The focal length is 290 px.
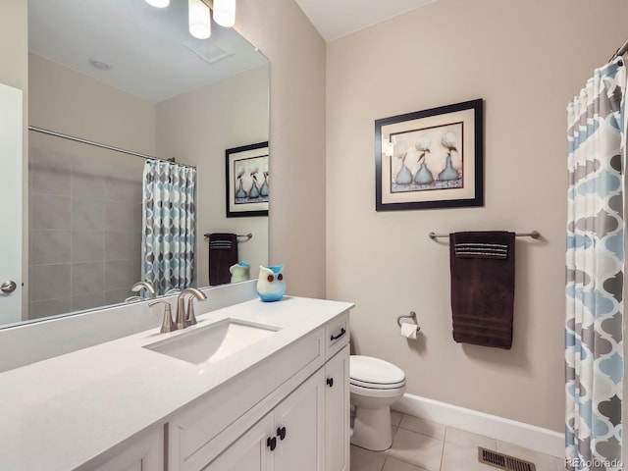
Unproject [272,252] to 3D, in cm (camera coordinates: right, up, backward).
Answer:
(-24, -10, -166)

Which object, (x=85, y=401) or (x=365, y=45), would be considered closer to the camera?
(x=85, y=401)

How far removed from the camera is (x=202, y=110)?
132 cm

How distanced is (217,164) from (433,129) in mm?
1369

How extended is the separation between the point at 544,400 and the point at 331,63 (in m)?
2.64

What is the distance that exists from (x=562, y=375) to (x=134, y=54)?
2.55 metres

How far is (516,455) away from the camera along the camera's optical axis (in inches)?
62.3

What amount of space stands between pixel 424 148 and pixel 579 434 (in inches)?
64.0

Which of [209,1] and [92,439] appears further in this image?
[209,1]

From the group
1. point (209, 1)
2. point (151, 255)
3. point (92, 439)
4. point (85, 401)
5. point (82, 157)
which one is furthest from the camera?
point (209, 1)

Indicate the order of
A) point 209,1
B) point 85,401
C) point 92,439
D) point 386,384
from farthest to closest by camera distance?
point 386,384
point 209,1
point 85,401
point 92,439

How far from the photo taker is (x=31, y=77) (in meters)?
0.80

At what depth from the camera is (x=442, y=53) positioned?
1.84 m

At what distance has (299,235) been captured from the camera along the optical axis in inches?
76.0

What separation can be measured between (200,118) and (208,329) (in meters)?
0.93

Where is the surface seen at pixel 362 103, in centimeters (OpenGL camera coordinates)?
(36, 97, -211)

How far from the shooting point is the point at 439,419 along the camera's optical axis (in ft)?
6.13

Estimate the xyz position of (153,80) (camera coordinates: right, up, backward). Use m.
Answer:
(-0.63, 0.61, -1.13)

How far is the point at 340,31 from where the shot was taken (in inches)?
84.0

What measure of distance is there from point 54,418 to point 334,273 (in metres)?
1.83

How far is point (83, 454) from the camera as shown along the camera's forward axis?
1.43 ft

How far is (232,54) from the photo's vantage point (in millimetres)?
1433

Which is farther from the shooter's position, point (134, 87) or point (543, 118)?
point (543, 118)
